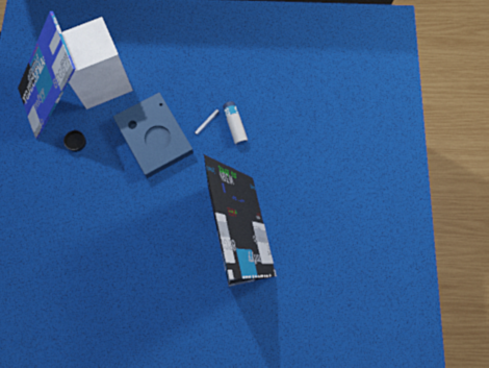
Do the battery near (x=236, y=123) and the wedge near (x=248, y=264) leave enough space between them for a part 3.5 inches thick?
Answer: no
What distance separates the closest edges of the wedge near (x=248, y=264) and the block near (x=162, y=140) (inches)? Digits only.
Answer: 2.4
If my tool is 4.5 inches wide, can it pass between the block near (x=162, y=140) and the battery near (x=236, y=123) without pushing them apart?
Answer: no
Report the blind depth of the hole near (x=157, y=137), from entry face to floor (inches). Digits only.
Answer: 0.2
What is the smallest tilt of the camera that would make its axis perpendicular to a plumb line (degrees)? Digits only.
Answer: 75
